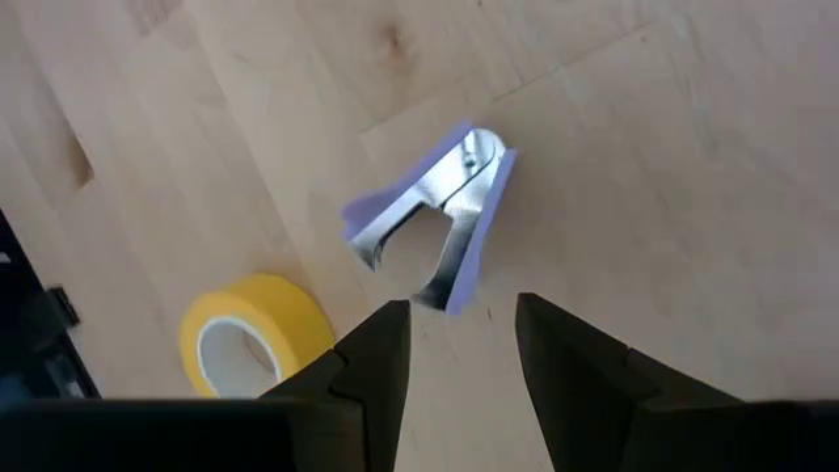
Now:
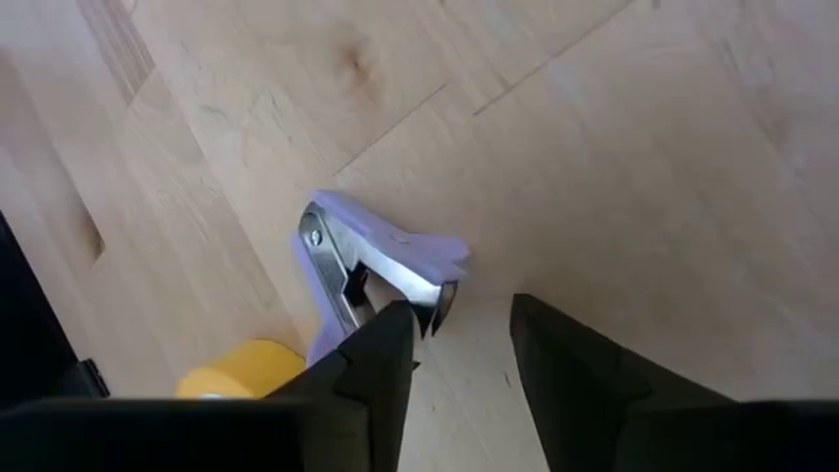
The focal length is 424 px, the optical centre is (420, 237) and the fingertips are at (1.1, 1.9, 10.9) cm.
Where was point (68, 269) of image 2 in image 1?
[43, 194]
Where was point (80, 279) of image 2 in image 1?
[57, 205]
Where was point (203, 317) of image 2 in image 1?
[203, 251]
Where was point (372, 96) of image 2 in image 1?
[406, 70]
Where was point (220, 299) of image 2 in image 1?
[225, 234]
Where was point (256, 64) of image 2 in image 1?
[294, 23]
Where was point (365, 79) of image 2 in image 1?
[401, 54]
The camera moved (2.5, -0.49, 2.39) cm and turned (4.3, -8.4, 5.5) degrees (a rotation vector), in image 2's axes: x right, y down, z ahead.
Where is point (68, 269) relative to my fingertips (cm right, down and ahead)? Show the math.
Same point in image 1: (43, 194)
Lens distortion: small
Corrected for the turn = (43, 194) rotated by (-4.3, 8.4, -5.5) degrees = (142, 258)
Disparity in x = 142 - 68 = 74 px
Pixels from centre = 142 - 420 = -278 px
Depth = (focal length * move right - pixels from centre * move ahead) / disparity = (424 * 2.5 - (-278) * 2.39) / 74 = (1060 - (-664.42)) / 74 = 1724.42 / 74 = 23.3 cm
Right of the camera ≈ -19.7 cm
Down from the camera ≈ 1.7 cm
Offset = (right, down, depth) - fingertips = (-19.7, 1.7, 23.3) - (1.1, 1.9, 10.9) = (-20.8, -0.2, 12.4) cm
Would the fingertips close on that exact spot? no
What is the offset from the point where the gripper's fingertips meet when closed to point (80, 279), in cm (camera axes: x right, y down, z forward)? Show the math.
Same point in image 1: (57, 205)
Lens distortion: small
Corrected for the turn = (57, 205) rotated by (-4.3, 8.4, -5.5) degrees = (153, 267)
Disparity in x = 153 - 80 = 73 px
Pixels from centre = 153 - 420 = -267 px
Depth = (focal length * move right - pixels from centre * move ahead) / disparity = (424 * 2.5 - (-267) * 2.39) / 73 = (1060 - (-638.13)) / 73 = 1698.13 / 73 = 23.3 cm
Right of the camera ≈ -19.0 cm
Down from the camera ≈ 2.3 cm
Offset = (right, down, depth) - fingertips = (-19.0, 2.3, 23.3) - (1.1, 1.9, 10.9) = (-20.1, 0.4, 12.4) cm
Would the fingertips close on that exact spot? no
